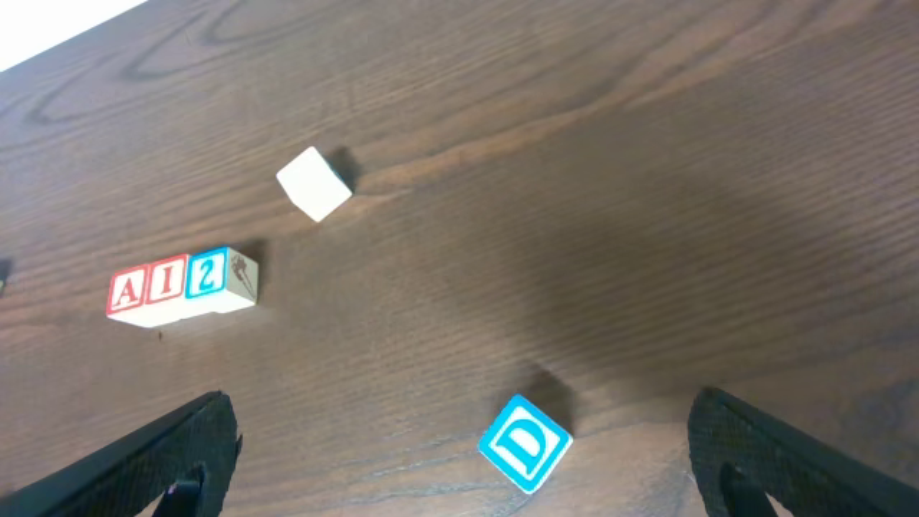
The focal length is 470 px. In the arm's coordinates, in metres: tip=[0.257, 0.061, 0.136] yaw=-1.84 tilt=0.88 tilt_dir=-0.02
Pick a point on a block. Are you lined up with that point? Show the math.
Block: at (524, 444)
Going straight down, the gripper lands at: (535, 446)
Gap right in the image ≈ -0.004 m
Gap up in the image ≈ 0.001 m
Image right, in the arm's axes = (cos(yaw), sin(yaw)) = (cos(-1.84), sin(-1.84)) = (-0.266, -0.964)
Image up, in the arm's axes = (-sin(yaw), cos(yaw)) = (0.964, -0.266)
Move = gap right × image right + gap up × image up = -0.004 × (-0.266, -0.964) + 0.001 × (0.964, -0.266) = (0.002, 0.004) m
New position = tip + move = (0.257, 0.061) + (0.002, 0.004) = (0.259, 0.065) m
Distance to move = √(0.002² + 0.004²) = 0.004 m
Lined up (within 0.02 m)? 0.004 < 0.02, so yes
